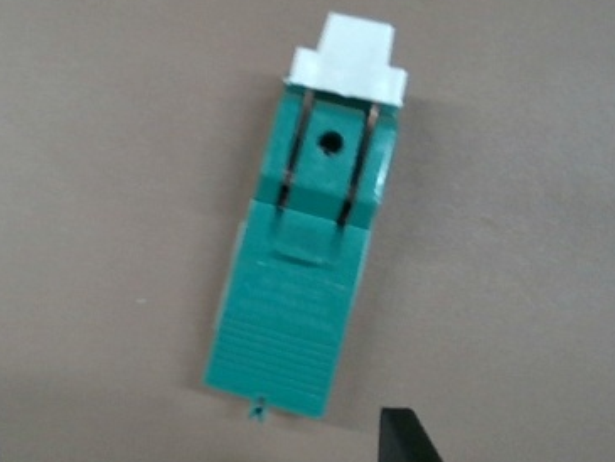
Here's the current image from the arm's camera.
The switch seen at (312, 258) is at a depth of 23 centimeters.
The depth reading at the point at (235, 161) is 26 centimeters.
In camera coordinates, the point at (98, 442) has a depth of 25 centimeters.
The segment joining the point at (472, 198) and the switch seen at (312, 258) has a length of 8 centimeters.
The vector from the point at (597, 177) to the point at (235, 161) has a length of 14 centimeters.
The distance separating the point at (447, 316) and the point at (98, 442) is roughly 14 centimeters.
